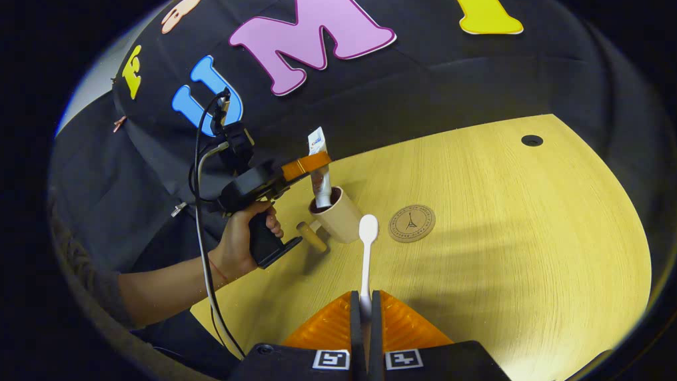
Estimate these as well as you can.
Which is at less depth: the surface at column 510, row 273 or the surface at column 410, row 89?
the surface at column 510, row 273
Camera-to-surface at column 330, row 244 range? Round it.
approximately 45 cm
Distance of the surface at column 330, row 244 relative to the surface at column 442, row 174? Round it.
approximately 30 cm
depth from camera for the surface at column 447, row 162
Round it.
approximately 45 cm
